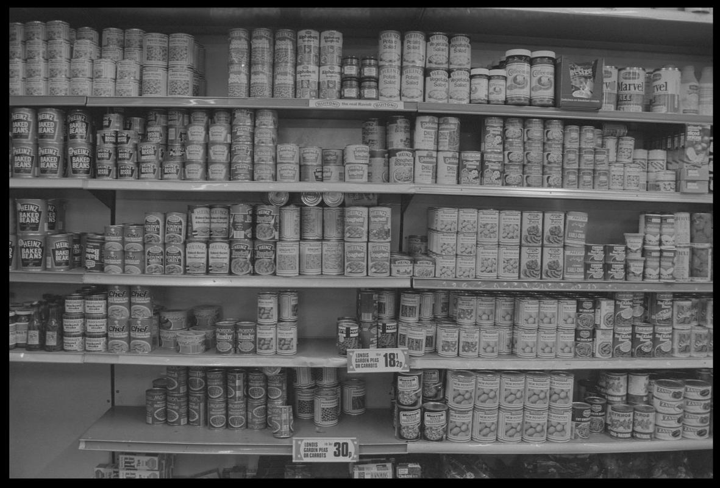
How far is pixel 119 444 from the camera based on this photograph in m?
2.50

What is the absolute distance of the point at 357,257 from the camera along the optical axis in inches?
97.7

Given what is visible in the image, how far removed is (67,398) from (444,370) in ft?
6.85

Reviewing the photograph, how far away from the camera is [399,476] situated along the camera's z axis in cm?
257

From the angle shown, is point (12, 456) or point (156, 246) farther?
point (12, 456)

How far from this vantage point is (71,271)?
253 centimetres

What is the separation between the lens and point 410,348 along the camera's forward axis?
254 cm

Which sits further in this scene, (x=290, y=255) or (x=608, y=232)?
(x=608, y=232)

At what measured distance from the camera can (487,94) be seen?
253 cm

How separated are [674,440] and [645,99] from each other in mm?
1681

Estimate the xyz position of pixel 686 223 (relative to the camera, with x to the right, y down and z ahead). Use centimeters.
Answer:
(159, -10, 262)

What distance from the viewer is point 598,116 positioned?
8.28ft

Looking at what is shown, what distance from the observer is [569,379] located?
2549mm

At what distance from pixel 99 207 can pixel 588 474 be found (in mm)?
2915

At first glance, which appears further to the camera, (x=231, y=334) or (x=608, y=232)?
(x=608, y=232)

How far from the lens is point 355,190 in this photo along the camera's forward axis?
96.0 inches

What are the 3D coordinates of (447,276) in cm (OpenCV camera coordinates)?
(41, 15, 253)

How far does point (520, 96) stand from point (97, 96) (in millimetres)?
1952

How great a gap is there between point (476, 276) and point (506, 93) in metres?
0.87

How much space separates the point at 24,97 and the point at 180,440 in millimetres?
1718

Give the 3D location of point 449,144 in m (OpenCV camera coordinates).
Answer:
(0.42, -0.47, 2.53)
